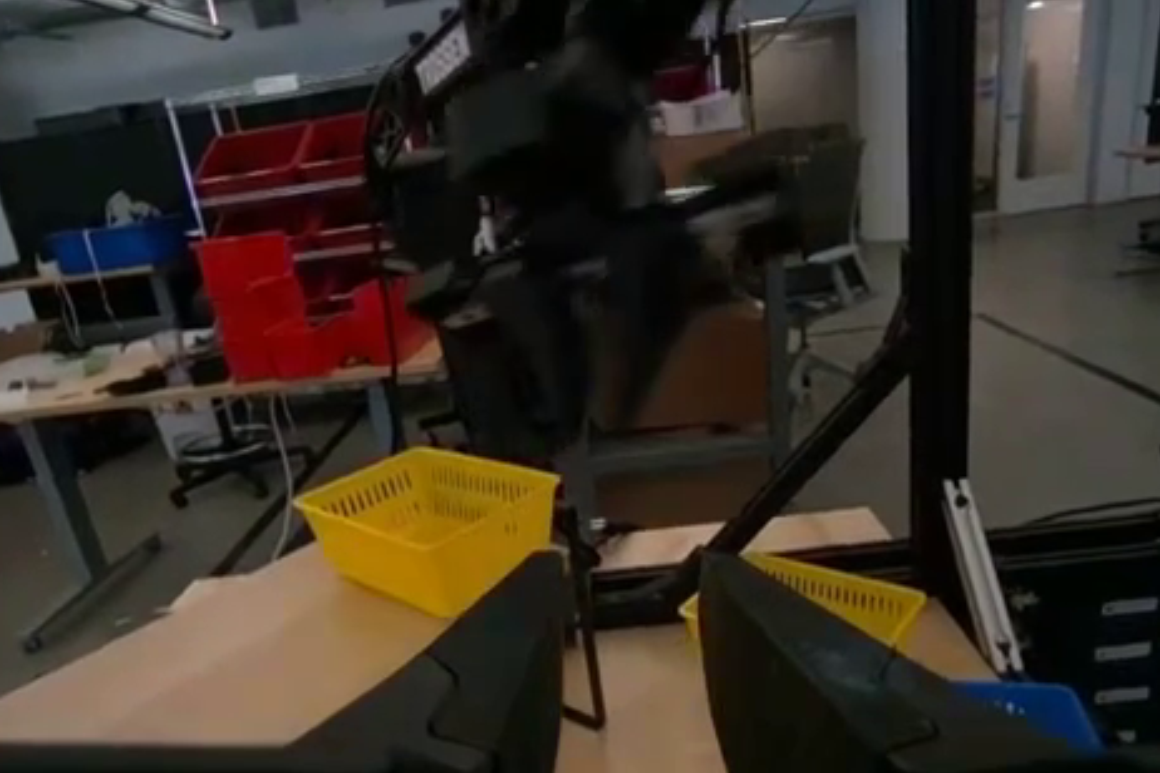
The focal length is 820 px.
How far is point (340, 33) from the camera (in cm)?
468.6
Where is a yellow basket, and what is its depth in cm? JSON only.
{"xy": [440, 555], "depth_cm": 46.8}
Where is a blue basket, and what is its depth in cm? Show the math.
Location: (131, 244)
Edge pixels: (53, 256), (185, 238)
Span in pixels = √((185 − 53)² + (256 − 238)²) = 133 px
True span ≈ 59.8 cm
Depth = focal length × true span ÷ span in pixels = 820 × 59.8 ÷ 133 = 368.7 cm
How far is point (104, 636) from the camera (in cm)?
255.6
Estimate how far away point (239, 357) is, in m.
2.146
